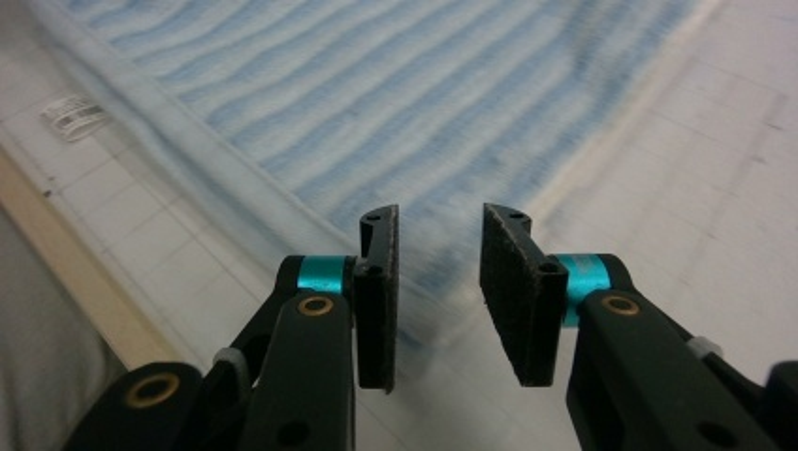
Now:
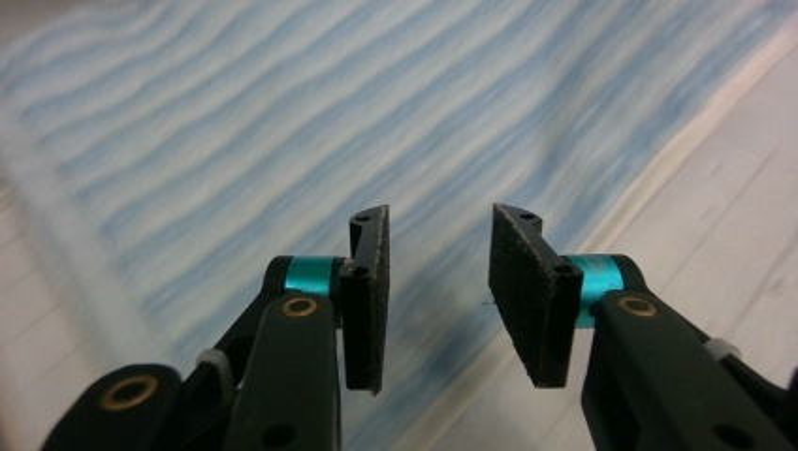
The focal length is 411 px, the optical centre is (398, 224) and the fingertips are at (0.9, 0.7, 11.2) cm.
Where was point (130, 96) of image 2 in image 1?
[206, 32]
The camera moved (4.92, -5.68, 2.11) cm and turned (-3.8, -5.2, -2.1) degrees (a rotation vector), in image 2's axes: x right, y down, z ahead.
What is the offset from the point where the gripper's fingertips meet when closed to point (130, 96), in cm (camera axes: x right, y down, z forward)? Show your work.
Same point in image 1: (206, 32)
Lens distortion: small
Without the rotation = (206, 32) rotated by (3.8, 5.2, 2.1) degrees = (252, -1)
Parallax in x = 252 - 130 = 122 px
Pixels from centre = 252 - 398 = -146 px
Depth = (focal length × move right - pixels from centre × move ahead) / parallax = (411 × 4.92 - (-146) × 2.11) / 122 = (2022.12 - (-308.06)) / 122 = 2330.18 / 122 = 19.1 cm
Right of the camera ≈ -12.6 cm
Down from the camera ≈ -6.0 cm
From the fingertips = (right, down, depth) - fingertips = (-12.6, -6.0, 19.1) - (0.9, 0.7, 11.2) = (-13.5, -6.7, 7.9) cm
Between the fingers? no
